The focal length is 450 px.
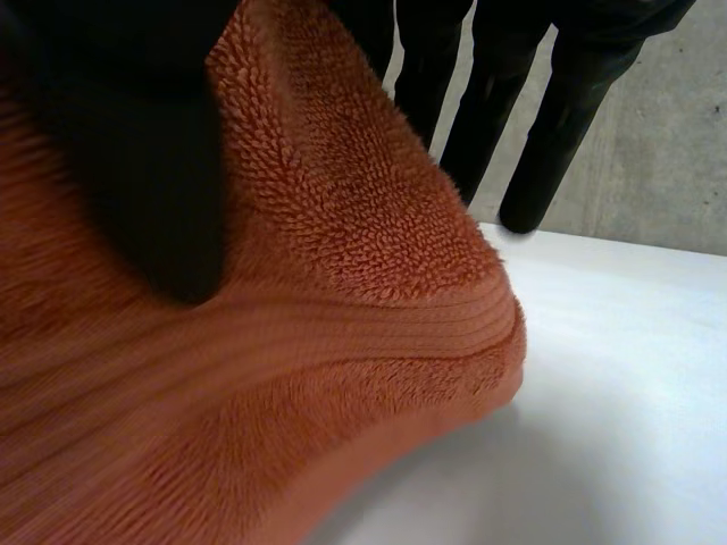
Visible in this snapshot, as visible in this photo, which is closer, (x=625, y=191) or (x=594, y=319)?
(x=594, y=319)

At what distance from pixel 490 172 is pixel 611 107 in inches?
6.45

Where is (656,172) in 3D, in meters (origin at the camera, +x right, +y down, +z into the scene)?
(0.340, -0.111, 0.508)

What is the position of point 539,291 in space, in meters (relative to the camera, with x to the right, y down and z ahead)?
(0.140, 0.018, 0.349)

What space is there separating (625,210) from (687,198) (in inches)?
2.45

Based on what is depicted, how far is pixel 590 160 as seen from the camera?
0.55 m

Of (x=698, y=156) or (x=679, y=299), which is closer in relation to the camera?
(x=679, y=299)

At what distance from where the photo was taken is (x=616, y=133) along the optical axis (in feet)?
1.71

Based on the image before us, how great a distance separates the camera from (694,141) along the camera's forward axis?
480 millimetres

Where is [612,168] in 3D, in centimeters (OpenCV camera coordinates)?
(30.4, -12.0, 53.3)

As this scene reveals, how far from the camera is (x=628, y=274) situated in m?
0.40

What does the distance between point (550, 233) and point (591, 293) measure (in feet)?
0.82

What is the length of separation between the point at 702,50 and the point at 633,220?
0.19 metres

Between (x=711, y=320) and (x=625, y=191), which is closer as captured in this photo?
(x=711, y=320)

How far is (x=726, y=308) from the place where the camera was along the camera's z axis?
321 mm

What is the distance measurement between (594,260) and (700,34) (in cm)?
26.2

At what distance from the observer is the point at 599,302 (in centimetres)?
32.6

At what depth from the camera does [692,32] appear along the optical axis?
46.1 cm

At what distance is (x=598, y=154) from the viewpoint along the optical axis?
53.9 cm

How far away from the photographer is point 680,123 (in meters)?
0.48

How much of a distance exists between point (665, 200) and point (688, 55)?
153 millimetres
